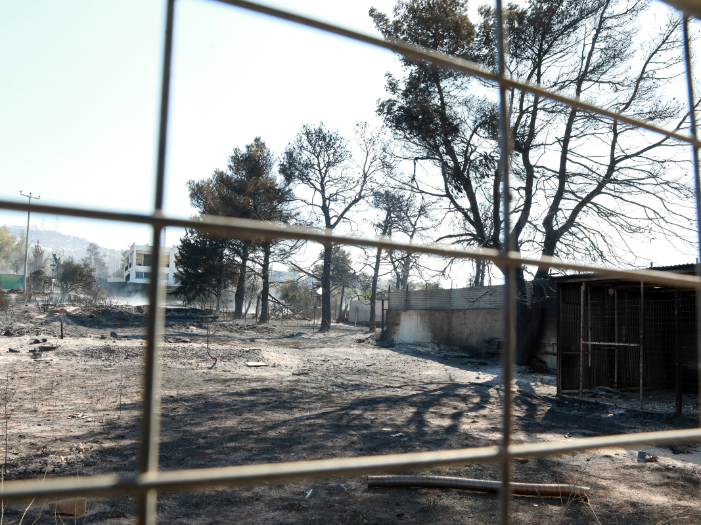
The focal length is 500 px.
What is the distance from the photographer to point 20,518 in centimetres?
383

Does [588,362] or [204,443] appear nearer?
[204,443]

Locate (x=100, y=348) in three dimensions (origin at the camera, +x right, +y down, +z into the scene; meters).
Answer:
(-7.40, 2.55, 14.60)

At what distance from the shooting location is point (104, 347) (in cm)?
1483

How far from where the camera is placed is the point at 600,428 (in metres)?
7.86

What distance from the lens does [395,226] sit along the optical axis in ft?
50.2

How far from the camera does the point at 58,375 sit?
10.7 m

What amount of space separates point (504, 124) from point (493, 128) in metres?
12.4

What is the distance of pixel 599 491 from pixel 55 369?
11.5 m

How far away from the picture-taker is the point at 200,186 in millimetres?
34206

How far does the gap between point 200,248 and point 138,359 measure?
18.2 meters

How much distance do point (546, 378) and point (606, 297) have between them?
2794 mm

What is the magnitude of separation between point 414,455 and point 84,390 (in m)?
10.1

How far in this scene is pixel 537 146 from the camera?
41.4ft

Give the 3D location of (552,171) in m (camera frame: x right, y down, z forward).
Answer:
(5.10, -2.30, 12.57)

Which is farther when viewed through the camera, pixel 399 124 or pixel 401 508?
pixel 399 124

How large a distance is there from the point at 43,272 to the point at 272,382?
3430 cm

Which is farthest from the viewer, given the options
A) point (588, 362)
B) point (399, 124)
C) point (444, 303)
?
point (444, 303)

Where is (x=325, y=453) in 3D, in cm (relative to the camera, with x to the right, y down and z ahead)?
(-29, 221, 572)

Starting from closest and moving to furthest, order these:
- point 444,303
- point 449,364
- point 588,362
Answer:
point 588,362, point 449,364, point 444,303

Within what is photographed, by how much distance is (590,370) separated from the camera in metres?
11.3

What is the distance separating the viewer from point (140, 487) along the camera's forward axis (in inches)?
21.0

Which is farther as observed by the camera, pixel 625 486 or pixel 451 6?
pixel 451 6
